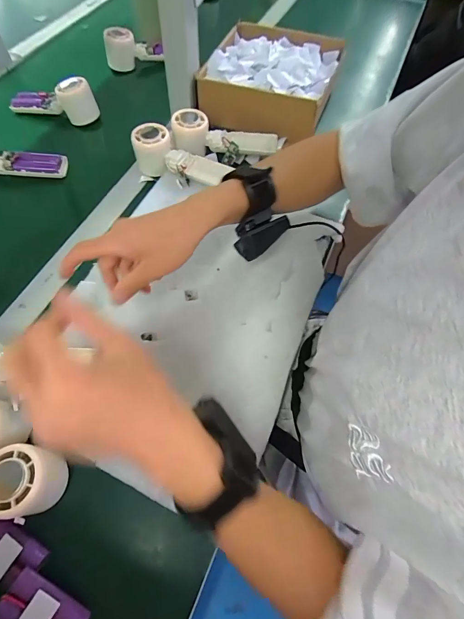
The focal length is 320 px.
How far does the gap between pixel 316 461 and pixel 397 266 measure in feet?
0.626

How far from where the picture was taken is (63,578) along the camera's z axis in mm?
262

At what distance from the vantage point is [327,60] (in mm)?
594

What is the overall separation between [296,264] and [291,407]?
0.188 metres

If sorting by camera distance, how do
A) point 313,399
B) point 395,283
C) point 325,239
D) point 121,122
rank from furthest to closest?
point 121,122 > point 325,239 > point 313,399 > point 395,283

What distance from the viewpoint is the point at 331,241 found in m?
0.459

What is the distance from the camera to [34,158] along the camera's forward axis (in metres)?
0.485

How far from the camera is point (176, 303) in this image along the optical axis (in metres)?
0.396

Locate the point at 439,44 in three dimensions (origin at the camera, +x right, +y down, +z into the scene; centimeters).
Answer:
(68.0, -87.1, 114.3)

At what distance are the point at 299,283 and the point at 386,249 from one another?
0.136 meters

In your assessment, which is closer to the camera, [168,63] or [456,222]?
[456,222]

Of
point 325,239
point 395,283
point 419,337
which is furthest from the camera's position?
point 325,239

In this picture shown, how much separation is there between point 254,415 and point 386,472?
14.2 centimetres

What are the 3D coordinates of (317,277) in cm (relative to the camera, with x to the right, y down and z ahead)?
(10.7, -3.9, 42.1)

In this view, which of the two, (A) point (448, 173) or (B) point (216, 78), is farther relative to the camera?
(B) point (216, 78)

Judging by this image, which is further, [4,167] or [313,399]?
[4,167]

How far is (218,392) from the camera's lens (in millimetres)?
342

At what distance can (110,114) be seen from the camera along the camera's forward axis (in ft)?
2.002

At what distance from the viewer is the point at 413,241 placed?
252 millimetres

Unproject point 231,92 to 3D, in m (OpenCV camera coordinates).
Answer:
(-0.003, -0.337, 0.514)

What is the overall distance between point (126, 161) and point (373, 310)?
1.884 feet

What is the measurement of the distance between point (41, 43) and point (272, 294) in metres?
0.801

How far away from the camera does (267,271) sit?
1.371ft
